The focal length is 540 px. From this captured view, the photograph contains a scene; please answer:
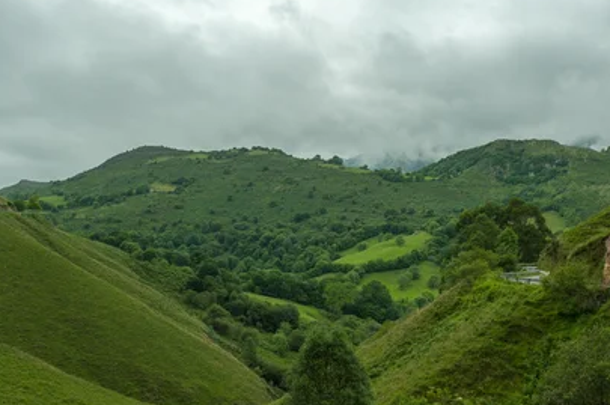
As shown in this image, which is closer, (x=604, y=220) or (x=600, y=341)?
(x=600, y=341)

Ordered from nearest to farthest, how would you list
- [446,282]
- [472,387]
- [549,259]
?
[472,387] → [549,259] → [446,282]

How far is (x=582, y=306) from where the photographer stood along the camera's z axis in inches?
1474

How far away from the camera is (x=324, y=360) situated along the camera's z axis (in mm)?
29462

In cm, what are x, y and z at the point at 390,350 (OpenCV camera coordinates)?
(813, 1388, 5167)

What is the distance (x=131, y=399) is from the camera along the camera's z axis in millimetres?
77035

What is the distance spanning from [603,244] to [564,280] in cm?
942

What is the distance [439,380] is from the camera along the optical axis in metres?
35.9

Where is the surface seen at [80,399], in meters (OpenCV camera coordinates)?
(-27.00, 23.74, 67.20)

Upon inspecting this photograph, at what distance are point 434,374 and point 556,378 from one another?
1320 cm

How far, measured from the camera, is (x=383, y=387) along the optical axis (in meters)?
41.6

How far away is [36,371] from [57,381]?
9.32 feet

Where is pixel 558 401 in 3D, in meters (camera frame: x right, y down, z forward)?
(10.97, 8.59, 23.67)

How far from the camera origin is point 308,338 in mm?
30587

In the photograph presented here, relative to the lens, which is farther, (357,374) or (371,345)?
(371,345)

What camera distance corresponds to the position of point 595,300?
37.2 meters

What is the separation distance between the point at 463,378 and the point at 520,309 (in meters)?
7.74

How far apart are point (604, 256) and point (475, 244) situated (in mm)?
32012

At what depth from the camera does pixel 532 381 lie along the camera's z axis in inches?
1341

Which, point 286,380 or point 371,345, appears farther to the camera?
point 371,345

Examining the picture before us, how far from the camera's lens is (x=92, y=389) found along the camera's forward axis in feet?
240

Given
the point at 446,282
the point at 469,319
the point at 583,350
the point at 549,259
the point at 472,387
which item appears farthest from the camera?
the point at 446,282

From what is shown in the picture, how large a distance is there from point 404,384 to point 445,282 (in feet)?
119
